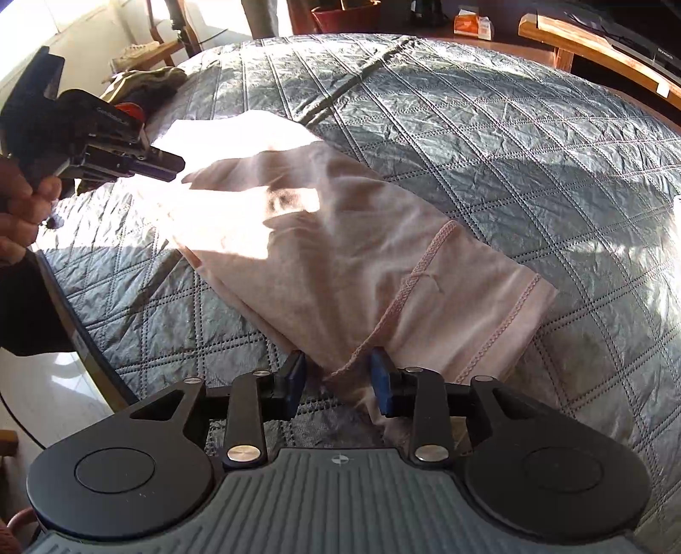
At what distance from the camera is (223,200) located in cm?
21.6

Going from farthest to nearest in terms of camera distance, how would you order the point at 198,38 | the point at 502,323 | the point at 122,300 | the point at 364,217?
the point at 198,38
the point at 122,300
the point at 364,217
the point at 502,323

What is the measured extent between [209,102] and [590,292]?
1.706 feet

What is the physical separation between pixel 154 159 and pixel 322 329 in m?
0.213

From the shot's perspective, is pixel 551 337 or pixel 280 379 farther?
pixel 551 337

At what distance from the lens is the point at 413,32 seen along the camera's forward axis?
789mm

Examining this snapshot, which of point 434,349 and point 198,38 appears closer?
point 434,349

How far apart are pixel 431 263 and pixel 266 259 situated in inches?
3.52

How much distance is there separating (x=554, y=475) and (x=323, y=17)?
1228mm

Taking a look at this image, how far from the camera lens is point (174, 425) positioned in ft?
0.204

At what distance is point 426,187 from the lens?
0.747ft

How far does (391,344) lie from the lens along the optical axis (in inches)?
5.64

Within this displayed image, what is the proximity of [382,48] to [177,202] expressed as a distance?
0.395 metres

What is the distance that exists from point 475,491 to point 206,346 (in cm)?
18.4

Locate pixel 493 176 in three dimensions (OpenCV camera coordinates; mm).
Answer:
(124, -89, 224)

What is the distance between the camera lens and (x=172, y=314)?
20.8 cm

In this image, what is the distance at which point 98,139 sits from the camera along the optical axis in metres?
0.174

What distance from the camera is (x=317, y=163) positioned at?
0.656 ft

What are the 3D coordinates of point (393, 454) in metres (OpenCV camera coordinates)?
(0.011, 0.035, 0.058)

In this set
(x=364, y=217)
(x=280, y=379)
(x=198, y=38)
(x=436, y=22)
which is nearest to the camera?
(x=280, y=379)

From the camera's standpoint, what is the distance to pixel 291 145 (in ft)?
0.716

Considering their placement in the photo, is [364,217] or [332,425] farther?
[364,217]

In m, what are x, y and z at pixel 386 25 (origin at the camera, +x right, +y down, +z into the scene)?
(0.169, -0.939, 0.852)
